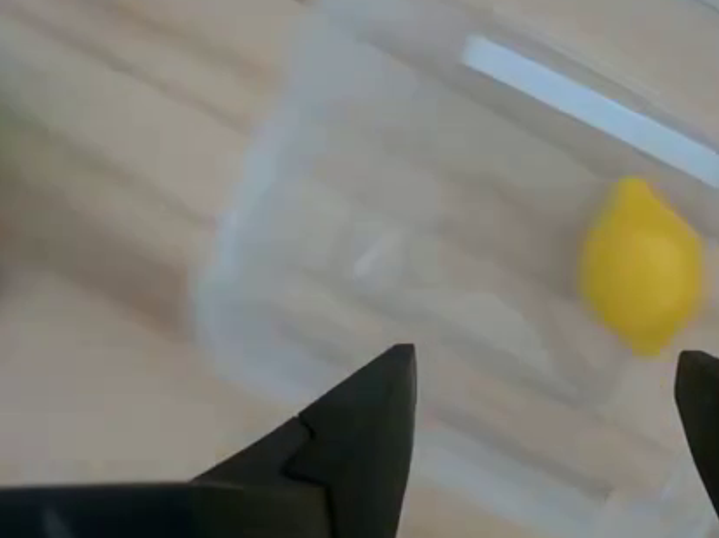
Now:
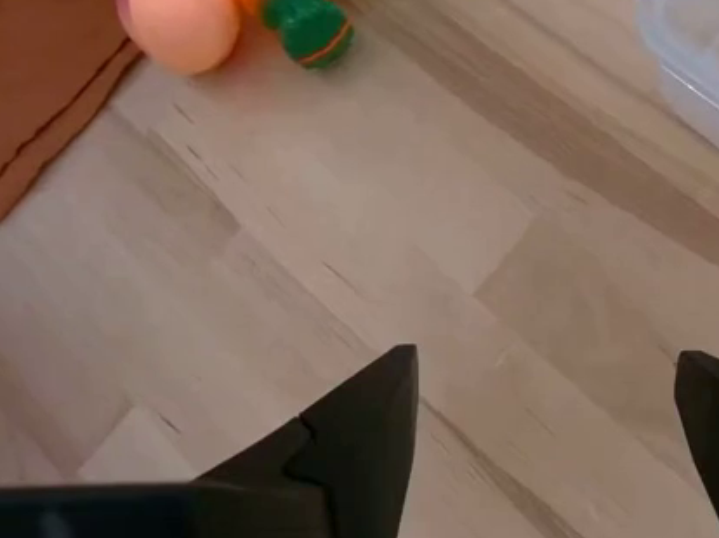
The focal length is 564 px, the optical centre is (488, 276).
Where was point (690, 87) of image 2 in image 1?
[369, 266]
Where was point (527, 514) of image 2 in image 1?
out of view
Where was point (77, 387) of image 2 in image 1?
out of view
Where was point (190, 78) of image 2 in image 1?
out of view
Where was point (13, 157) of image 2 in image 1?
out of view
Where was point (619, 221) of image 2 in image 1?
hidden
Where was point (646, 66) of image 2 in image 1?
[319, 250]
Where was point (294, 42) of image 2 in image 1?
out of view
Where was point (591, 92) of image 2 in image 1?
[268, 290]
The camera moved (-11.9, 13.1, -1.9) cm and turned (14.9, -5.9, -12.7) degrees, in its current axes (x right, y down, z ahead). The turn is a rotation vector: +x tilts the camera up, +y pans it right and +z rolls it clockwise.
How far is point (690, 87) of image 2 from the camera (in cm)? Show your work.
Same point in image 1: (369, 266)
Lens distortion: small
Without the rotation = (369, 266) rotated by (-14.9, 5.9, 12.7) degrees = (415, 393)
Shift in y = 393 - 87 = 306 px
Pixels from centre = 393 - 276 = 117 px
Depth = (focal length * move down - pixels from centre * move ahead) / shift = (564 * 13.1 - 117 * (-1.9)) / 306 = (7388.4 - (-222.3)) / 306 = 7610.7 / 306 = 24.9 cm
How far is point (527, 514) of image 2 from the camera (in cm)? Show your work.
Same point in image 1: out of view, so can't triangulate
Depth: about 22.9 cm
